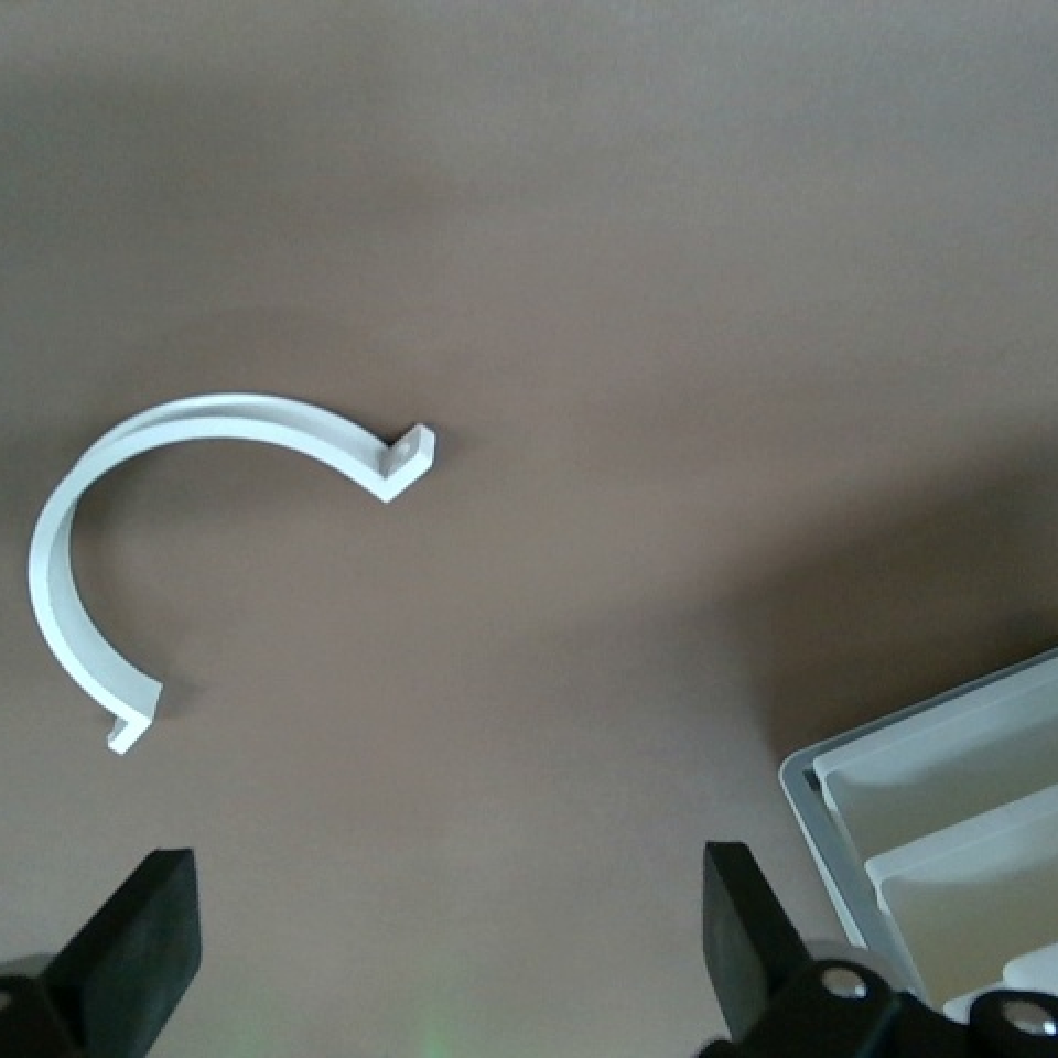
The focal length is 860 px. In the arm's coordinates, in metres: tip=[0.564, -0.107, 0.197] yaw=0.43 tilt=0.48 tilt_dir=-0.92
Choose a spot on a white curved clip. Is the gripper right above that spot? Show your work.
White curved clip: pixel (54, 567)
Where the gripper would land: (422, 447)
Offset right in the image ~ -0.147 m
Offset up in the image ~ -0.043 m
Image right, in the arm's axes = (cos(yaw), sin(yaw)) = (cos(0.43), sin(0.43)) = (0.909, 0.417)
Image up, in the arm's axes = (-sin(yaw), cos(yaw)) = (-0.417, 0.909)
Move = offset right * image right + offset up * image up = -0.147 * (0.909, 0.417) + (-0.043) * (-0.417, 0.909) = (-0.116, -0.100) m
Goal = tip + move = (0.564, -0.107) + (-0.116, -0.100) = (0.448, -0.207) m
Distance to move = sqrt((-0.116)**2 + (-0.100)**2) = 0.153 m
Lined up (within 0.02 m)? 0.153 >= 0.02, so no
